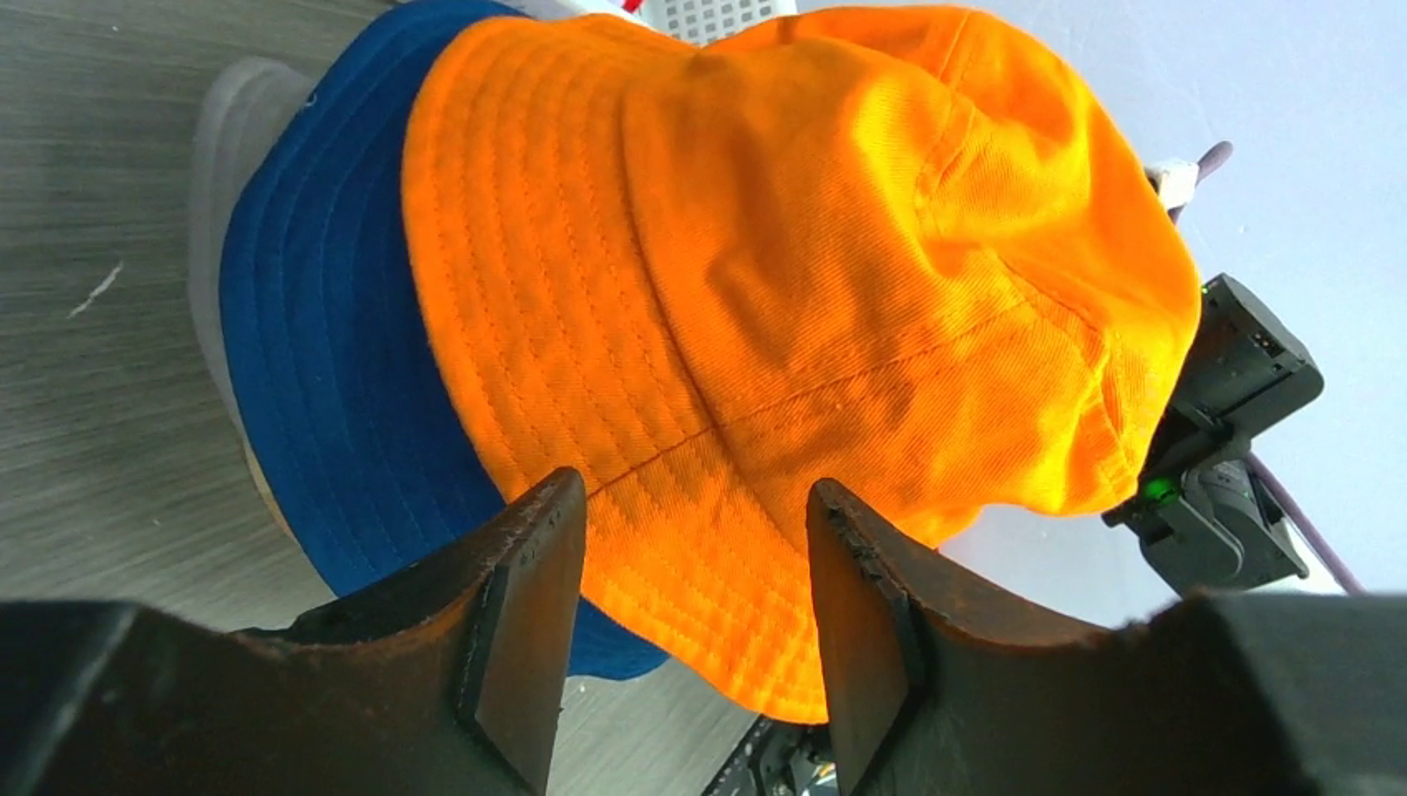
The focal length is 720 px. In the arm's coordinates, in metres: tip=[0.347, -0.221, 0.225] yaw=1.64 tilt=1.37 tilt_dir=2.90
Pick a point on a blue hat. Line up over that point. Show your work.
Blue hat: pixel (384, 488)
Where the gripper would land: (628, 497)
Gap right in the picture ≈ -0.024 m
Gap up in the picture ≈ 0.005 m
Picture right, in the arm's axes = (cos(yaw), sin(yaw)) = (cos(1.64), sin(1.64)) = (-0.069, 0.998)
Picture up, in the arm's axes = (-sin(yaw), cos(yaw)) = (-0.998, -0.069)
Move = gap right × picture right + gap up × picture up = -0.024 × (-0.069, 0.998) + 0.005 × (-0.998, -0.069) = (-0.003, -0.024) m
New position = tip + move = (0.347, -0.221) + (-0.003, -0.024) = (0.344, -0.245) m
Length of the move = √((-0.003)² + (-0.024)²) = 0.024 m
Lined up before the move (within 0.02 m)? 0.024 ≥ 0.02, so no
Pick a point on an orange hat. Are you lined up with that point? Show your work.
Orange hat: pixel (798, 256)
Where the gripper would land: (628, 497)
Gap right in the picture ≈ -0.002 m
Gap up in the picture ≈ 0.045 m
Picture right, in the arm's axes = (cos(yaw), sin(yaw)) = (cos(1.64), sin(1.64)) = (-0.069, 0.998)
Picture up, in the arm's axes = (-sin(yaw), cos(yaw)) = (-0.998, -0.069)
Move = gap right × picture right + gap up × picture up = -0.002 × (-0.069, 0.998) + 0.045 × (-0.998, -0.069) = (-0.045, -0.005) m
New position = tip + move = (0.347, -0.221) + (-0.045, -0.005) = (0.302, -0.226) m
Length of the move = √((-0.045)² + (-0.005)²) = 0.045 m
Lined up (within 0.02 m)? 0.045 ≥ 0.02, so no
